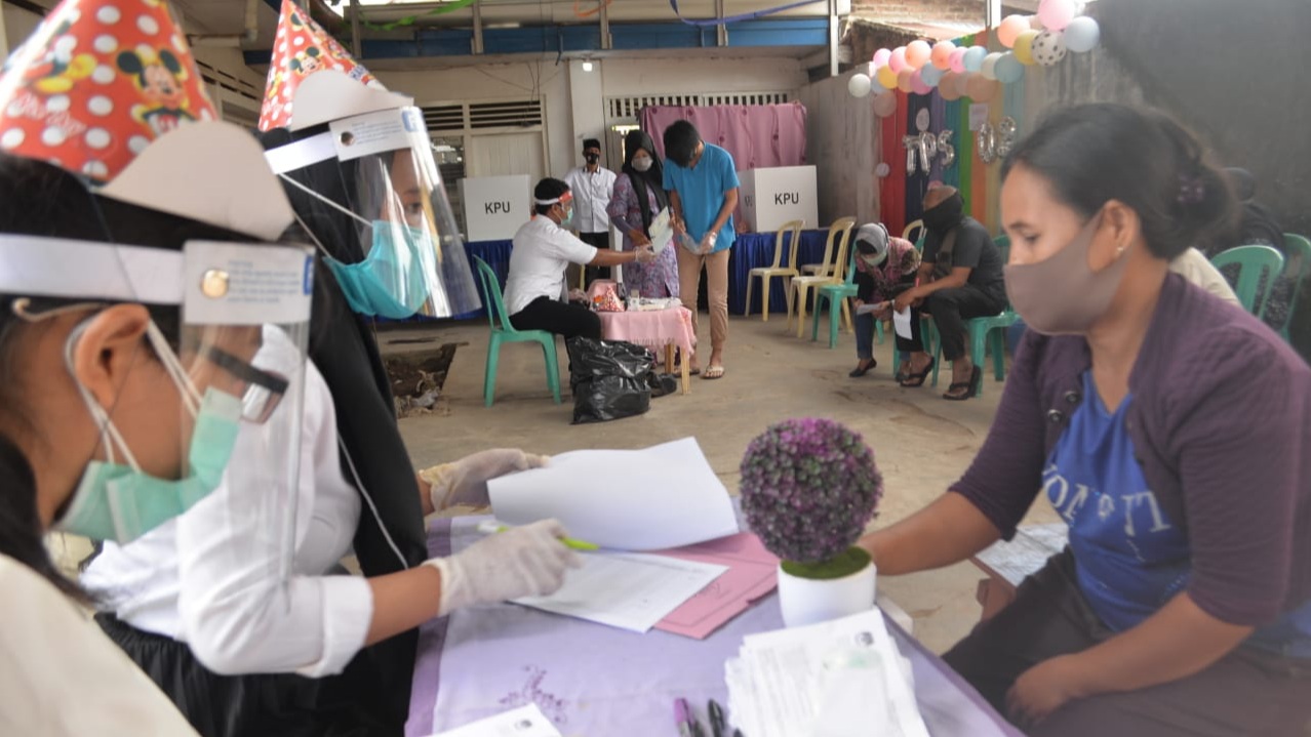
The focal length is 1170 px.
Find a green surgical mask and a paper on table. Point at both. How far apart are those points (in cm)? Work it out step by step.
Green surgical mask: at (136, 488), depth ≈ 79.9 cm
Paper on table: at (622, 497), depth ≈ 122.8 cm
Offset across the image ≈ 32.5 cm
Depth offset = 122.8 − 79.9 = 42.9 cm
Distance = √(offset across the image² + depth offset²) = √(32.5² + 42.9²) = 53.8 cm
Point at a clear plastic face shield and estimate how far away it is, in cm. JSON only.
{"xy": [391, 215], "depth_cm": 141.2}
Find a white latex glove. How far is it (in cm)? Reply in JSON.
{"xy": [506, 567], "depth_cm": 106.5}
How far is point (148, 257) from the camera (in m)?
0.743
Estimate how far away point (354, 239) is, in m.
1.406
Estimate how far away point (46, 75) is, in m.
0.764
